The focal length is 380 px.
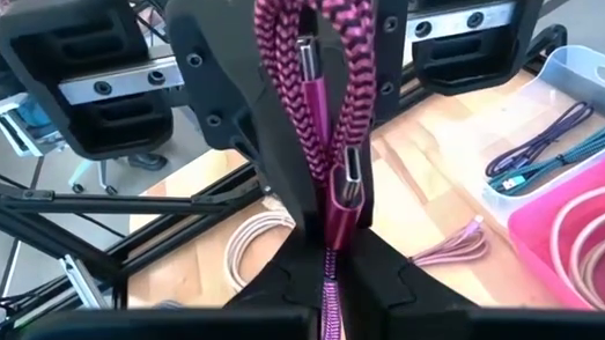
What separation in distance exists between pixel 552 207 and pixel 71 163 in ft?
10.338

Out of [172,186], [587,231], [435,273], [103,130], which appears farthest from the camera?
[172,186]

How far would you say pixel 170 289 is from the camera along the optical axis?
0.582 metres

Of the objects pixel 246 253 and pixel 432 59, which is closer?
pixel 432 59

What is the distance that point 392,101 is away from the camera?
0.150 meters

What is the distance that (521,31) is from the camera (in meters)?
0.148

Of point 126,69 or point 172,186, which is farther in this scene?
point 172,186

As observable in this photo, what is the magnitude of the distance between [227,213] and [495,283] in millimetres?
398

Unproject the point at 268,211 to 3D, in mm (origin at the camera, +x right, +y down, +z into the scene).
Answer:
(-53, 64, 590)

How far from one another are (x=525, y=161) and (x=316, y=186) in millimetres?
452

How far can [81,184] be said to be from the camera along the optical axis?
253.3cm

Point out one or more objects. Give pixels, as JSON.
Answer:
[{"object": "pink braided cable", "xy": [324, 98]}]

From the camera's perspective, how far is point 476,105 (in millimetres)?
547

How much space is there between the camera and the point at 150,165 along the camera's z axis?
7.459 ft

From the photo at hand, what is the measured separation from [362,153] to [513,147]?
0.469 meters

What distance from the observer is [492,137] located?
504 mm

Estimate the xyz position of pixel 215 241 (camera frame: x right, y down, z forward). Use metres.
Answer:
(-0.140, 0.115, 0.604)

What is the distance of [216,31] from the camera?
0.373 ft
